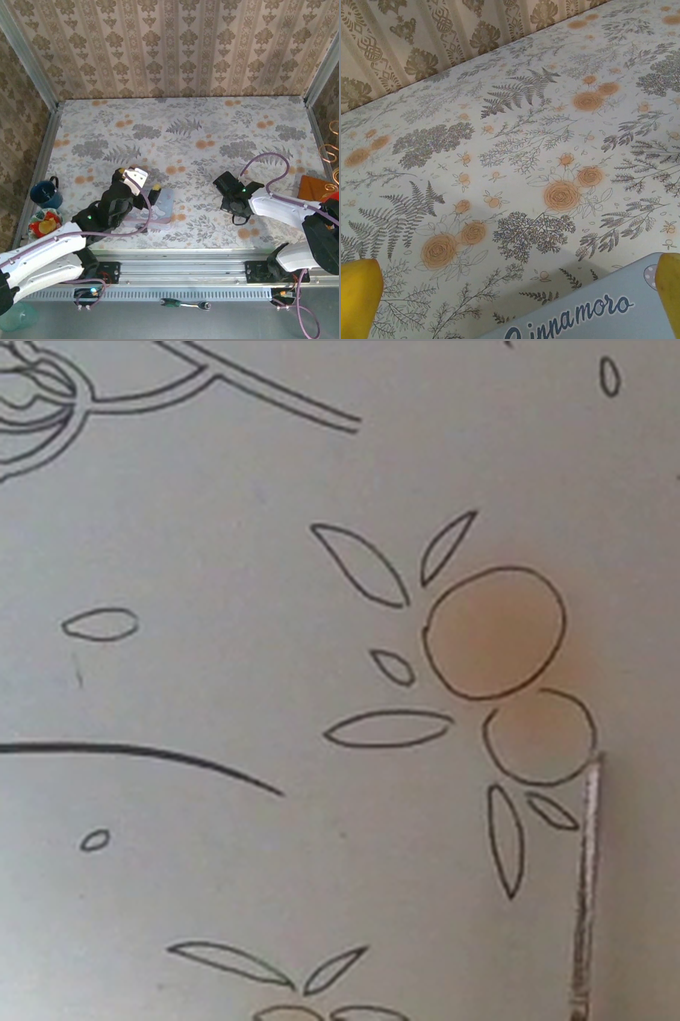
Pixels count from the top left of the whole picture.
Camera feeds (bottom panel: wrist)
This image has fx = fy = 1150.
**At what distance from the camera does the key seen at (583, 910) appear?
Options: 3.4 centimetres | 10.0 centimetres | 5.8 centimetres**
10.0 centimetres

**Is point (207, 790) more distant from the camera than 7 centimetres?
Options: No | Yes**
Yes

**Need depth of point (266, 372) from the camera.
Options: 2.5 centimetres | 10.4 centimetres | 5.1 centimetres**
10.4 centimetres

**depth of point (581, 595)
Options: 9.8 centimetres | 6.1 centimetres**
9.8 centimetres

**how far away is point (31, 893) from the camera in this shot
Options: 21.2 centimetres | 40.1 centimetres | 11.2 centimetres | 5.9 centimetres**
11.2 centimetres

**In this picture, how far from the camera is point (134, 468)?
Options: 10.7 centimetres | 4.9 centimetres**
10.7 centimetres

**From point (560, 454), how far is the key seen at (583, 910)?
Options: 4.0 centimetres | 8.3 centimetres | 5.8 centimetres**
4.0 centimetres

